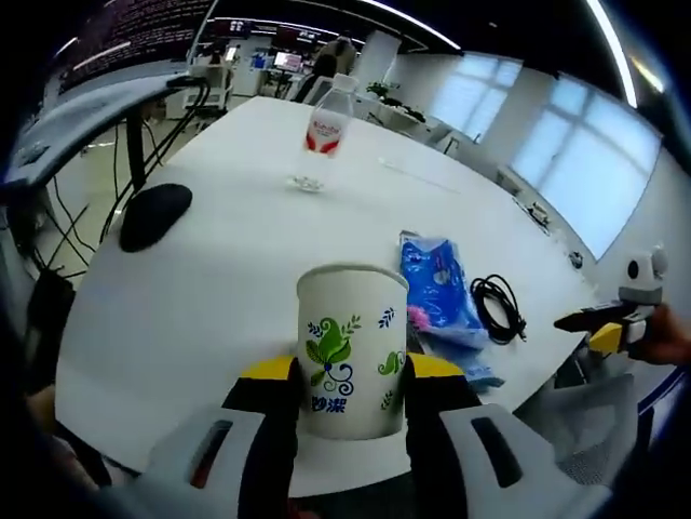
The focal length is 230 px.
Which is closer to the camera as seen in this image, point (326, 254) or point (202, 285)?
point (202, 285)

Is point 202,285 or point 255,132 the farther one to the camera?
point 255,132

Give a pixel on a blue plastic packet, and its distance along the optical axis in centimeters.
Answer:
(441, 290), 23.1 centimeters

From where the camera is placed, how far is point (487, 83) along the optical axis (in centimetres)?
244.6

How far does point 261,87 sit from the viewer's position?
3.529 meters

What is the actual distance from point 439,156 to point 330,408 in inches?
47.47

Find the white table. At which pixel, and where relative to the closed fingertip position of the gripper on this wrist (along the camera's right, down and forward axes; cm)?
(216, 282), offset (-11.5, -2.9, 4.7)

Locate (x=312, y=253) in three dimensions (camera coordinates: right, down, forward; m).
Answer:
(-0.043, -0.004, 0.239)

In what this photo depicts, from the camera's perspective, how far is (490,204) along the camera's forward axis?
762 millimetres

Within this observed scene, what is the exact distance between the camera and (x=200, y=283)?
16.3cm

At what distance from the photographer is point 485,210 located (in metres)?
0.655

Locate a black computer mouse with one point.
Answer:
[153, 213]

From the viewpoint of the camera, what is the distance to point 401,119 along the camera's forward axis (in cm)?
302.5

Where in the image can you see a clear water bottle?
(326, 132)

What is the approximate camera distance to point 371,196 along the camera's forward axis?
0.386m

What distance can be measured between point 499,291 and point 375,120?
364.5 centimetres

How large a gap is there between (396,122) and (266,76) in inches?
118.93

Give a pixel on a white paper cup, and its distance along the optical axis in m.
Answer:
(351, 351), 0.087 m

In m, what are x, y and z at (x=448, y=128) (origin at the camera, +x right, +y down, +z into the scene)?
(1.146, -1.546, 2.247)

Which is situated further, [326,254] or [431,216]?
[431,216]

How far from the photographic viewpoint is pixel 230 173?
287 mm

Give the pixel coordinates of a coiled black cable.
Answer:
(499,306)

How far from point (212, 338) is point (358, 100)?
10.883ft
